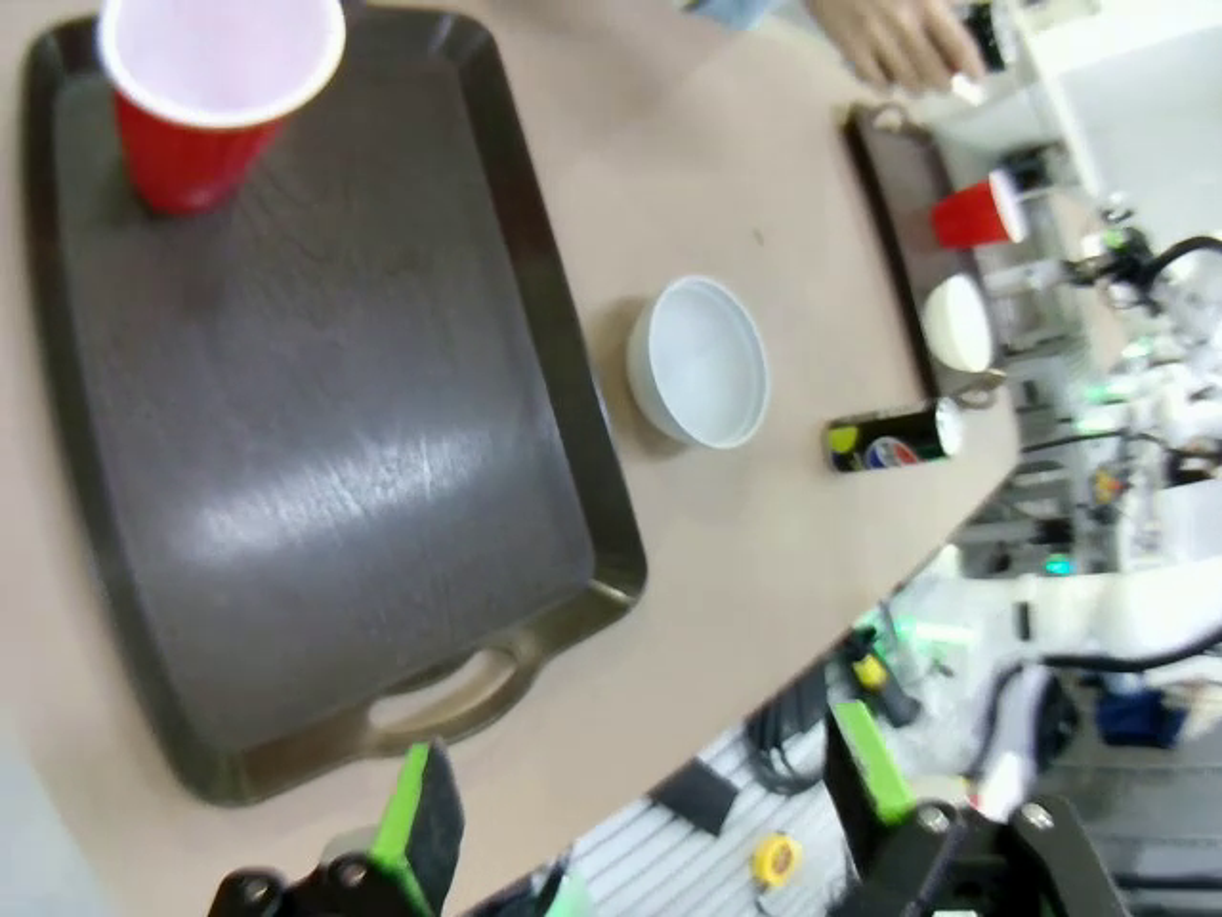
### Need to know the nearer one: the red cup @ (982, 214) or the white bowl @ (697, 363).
the white bowl

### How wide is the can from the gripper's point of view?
about 4.3 centimeters

